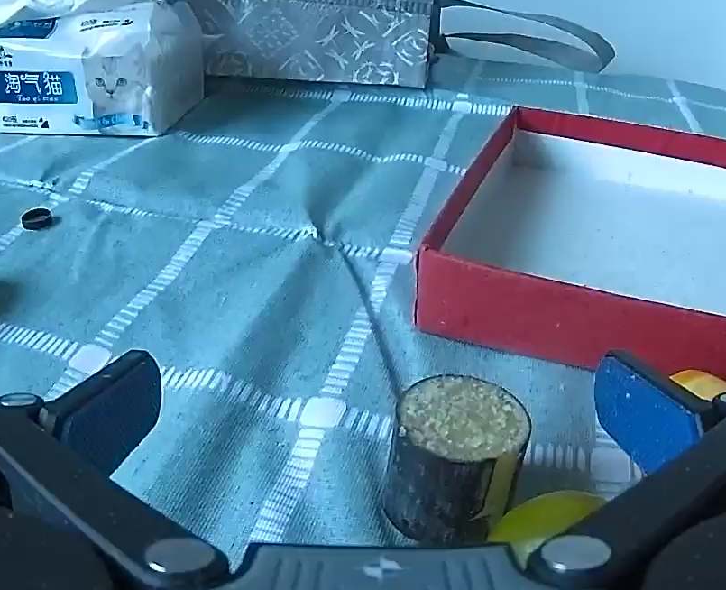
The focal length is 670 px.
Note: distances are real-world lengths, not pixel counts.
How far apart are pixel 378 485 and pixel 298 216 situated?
0.162m

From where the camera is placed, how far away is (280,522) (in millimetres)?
173

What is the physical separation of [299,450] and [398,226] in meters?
0.144

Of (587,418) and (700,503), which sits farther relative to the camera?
(587,418)

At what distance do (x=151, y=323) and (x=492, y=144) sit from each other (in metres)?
0.188

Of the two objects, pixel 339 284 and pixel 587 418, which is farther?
pixel 339 284

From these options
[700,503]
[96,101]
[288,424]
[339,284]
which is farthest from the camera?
[96,101]

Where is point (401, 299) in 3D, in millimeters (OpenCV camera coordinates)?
(15, 2, 262)

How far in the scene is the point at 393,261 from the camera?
28.7 cm

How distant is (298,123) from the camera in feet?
1.409

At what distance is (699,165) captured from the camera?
0.344 meters

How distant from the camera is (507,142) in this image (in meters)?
0.358

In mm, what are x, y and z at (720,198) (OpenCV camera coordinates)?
(201, -49, 340)

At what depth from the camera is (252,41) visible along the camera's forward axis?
0.472 metres

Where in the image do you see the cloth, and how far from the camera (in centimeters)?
(225, 226), 30.5 centimeters

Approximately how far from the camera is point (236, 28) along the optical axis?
472mm

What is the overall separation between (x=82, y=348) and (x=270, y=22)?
0.330 m

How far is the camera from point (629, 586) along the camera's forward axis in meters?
0.063
